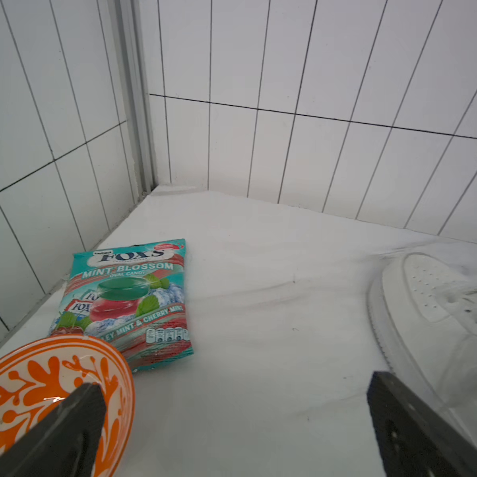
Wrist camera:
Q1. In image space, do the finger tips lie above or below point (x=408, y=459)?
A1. The finger tips appear above point (x=408, y=459) in the picture.

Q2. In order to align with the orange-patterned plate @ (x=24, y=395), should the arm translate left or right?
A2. Going by the photo, left.

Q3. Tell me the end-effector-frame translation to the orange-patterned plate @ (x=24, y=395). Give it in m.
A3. You'd move 0.136 m to the left, 0.085 m down and 0.057 m forward.

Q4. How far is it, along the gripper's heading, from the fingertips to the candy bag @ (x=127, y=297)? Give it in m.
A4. 0.142 m or so.

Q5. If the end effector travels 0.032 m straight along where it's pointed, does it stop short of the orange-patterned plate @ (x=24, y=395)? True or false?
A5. true

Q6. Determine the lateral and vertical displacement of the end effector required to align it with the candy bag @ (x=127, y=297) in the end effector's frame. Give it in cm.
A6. Aligning the claw with the candy bag @ (x=127, y=297) in the end effector's frame takes 8.9 cm to the left and 7.3 cm down.

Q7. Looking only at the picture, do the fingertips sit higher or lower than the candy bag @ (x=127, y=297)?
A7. The fingertips are lower in the picture.

